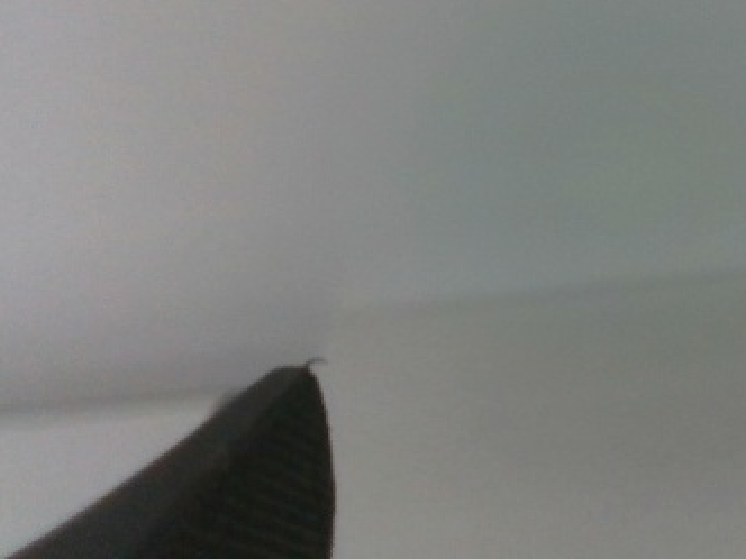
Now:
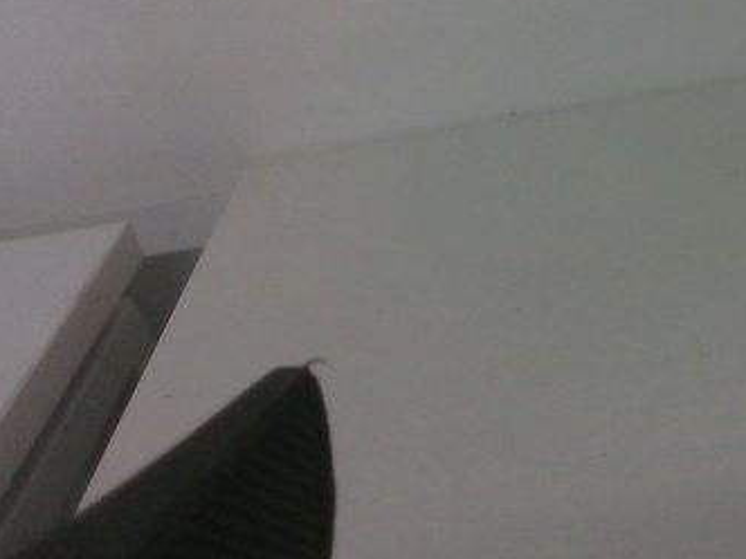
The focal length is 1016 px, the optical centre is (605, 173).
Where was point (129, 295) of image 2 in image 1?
hidden
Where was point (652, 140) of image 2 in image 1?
out of view
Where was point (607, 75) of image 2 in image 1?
[719, 254]
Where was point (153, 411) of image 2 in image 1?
out of view
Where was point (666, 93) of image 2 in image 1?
out of view
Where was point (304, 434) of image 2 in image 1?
on the gripper
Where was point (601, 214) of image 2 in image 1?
[717, 448]
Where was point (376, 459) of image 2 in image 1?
out of view
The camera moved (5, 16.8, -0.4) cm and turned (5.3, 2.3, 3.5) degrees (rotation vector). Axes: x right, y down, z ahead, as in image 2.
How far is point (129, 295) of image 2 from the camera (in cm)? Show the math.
Same point in image 1: hidden, so can't triangulate
Depth ≈ 62.2 cm
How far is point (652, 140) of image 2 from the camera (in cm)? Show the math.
Same point in image 1: out of view, so can't triangulate
Depth ≈ 58.8 cm
